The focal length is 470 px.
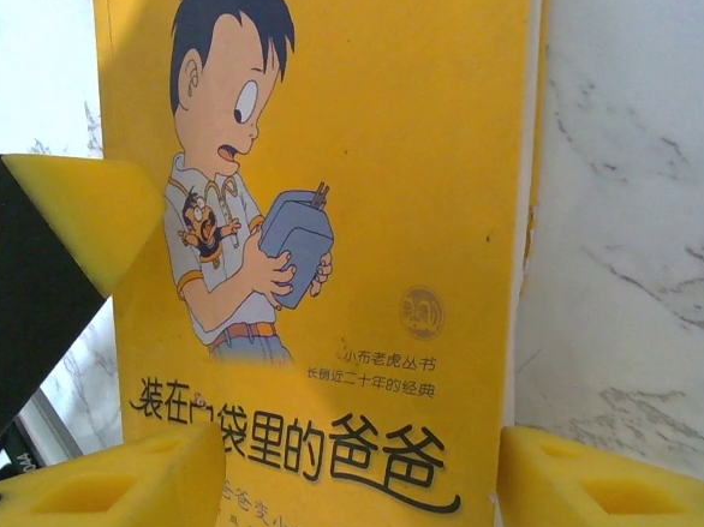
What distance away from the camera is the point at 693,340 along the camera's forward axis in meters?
0.081

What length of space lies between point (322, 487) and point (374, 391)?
1.26 inches

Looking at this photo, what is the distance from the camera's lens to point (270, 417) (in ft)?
0.409

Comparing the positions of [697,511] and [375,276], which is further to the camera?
[375,276]

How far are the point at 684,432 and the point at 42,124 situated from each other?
0.251m

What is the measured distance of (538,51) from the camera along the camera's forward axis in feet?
0.295

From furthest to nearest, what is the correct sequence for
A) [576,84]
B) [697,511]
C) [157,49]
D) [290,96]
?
[157,49]
[290,96]
[576,84]
[697,511]

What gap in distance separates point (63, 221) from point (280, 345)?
5.6 centimetres

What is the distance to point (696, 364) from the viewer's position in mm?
82

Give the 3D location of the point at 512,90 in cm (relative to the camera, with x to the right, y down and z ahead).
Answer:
(2.8, -3.0, 8.1)

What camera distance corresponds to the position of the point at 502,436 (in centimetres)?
8.8

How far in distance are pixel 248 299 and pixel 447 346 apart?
2.22 inches

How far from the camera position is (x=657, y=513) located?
0.065 m

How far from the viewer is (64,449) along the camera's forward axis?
23.9 centimetres

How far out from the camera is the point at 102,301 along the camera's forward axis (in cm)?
10.7

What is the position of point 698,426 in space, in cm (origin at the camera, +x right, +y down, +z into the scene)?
(6.2, 2.9, 8.2)

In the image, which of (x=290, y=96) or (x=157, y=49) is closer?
(x=290, y=96)

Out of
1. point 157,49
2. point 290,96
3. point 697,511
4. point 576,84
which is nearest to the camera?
point 697,511

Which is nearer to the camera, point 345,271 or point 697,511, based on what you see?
point 697,511

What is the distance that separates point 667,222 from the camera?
3.22 inches

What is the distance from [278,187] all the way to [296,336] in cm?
3.7

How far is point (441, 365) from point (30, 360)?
85 millimetres

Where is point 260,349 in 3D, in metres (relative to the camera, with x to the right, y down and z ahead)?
(-0.024, 0.023, 0.125)
